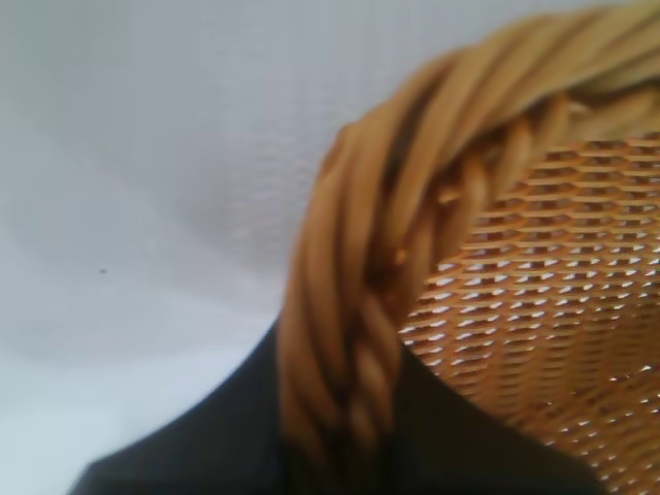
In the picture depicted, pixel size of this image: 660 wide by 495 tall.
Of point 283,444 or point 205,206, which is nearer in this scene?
point 283,444

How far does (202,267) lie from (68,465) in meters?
0.102

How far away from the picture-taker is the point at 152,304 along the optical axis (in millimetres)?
204

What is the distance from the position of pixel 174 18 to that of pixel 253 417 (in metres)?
0.138

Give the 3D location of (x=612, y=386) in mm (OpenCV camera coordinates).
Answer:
(113, 63, 221)

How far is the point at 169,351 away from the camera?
215 mm

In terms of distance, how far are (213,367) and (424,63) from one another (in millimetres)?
150

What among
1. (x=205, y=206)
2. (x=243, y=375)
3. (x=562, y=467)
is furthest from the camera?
(x=205, y=206)

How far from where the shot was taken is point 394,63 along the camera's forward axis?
0.653 ft

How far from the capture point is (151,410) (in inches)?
8.82

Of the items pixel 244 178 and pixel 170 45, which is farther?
pixel 244 178

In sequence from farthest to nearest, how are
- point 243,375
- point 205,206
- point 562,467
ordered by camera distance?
point 205,206, point 243,375, point 562,467

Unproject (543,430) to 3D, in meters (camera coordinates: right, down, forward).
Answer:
(0.082, 0.078, 0.211)

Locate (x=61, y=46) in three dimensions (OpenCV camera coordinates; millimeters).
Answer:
(-82, -56, 161)

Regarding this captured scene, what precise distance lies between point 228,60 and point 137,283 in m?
0.088

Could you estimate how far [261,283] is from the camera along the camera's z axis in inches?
8.56

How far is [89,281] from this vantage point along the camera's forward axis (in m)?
0.192

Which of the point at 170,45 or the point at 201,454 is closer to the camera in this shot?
the point at 201,454

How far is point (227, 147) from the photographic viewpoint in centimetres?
19.0

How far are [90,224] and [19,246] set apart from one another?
2.3 centimetres

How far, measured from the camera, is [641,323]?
21.3cm

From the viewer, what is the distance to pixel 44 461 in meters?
0.216

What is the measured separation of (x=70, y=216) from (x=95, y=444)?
0.102 meters
